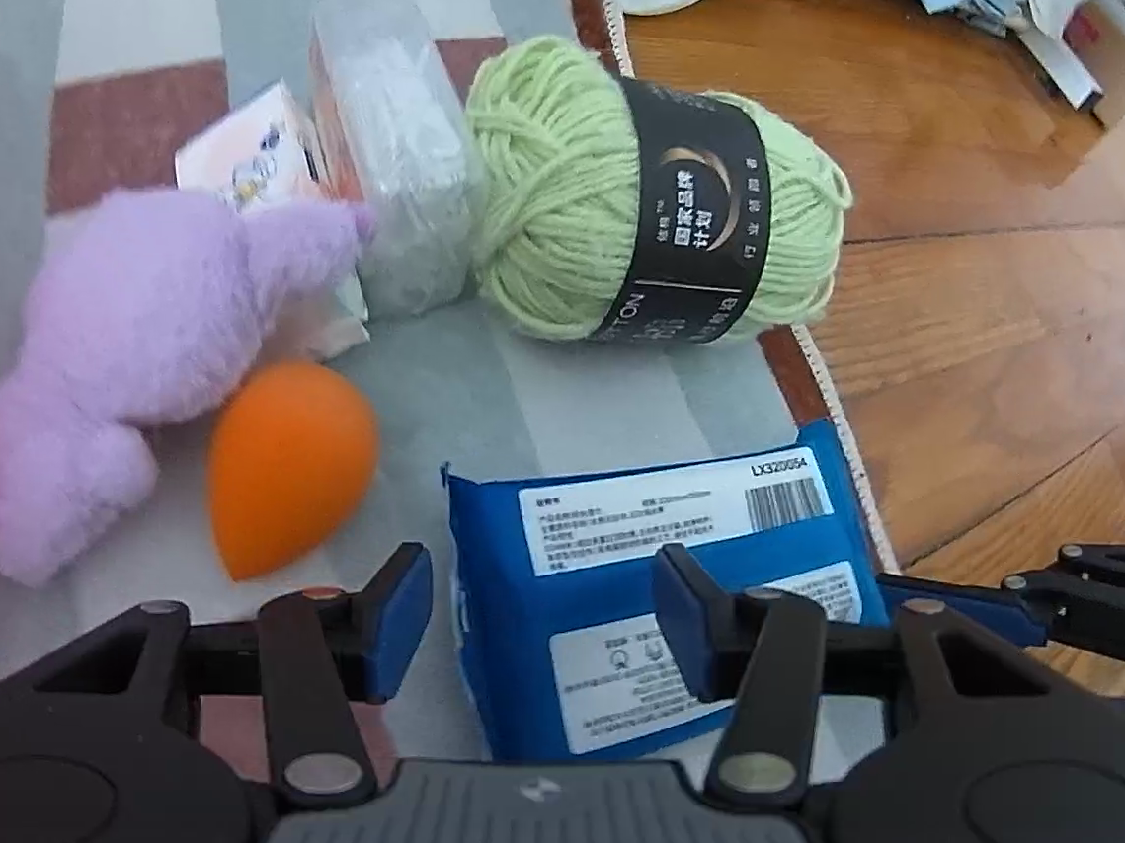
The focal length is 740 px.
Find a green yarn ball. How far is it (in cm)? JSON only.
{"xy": [628, 194], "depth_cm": 17.4}
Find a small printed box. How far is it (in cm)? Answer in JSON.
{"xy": [253, 160], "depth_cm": 19.5}
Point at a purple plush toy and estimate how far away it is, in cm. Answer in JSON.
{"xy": [134, 352], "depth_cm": 14.0}
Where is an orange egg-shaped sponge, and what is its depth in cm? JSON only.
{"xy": [292, 461], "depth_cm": 15.7}
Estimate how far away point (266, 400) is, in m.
0.16
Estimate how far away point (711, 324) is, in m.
0.20
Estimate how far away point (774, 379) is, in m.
0.25
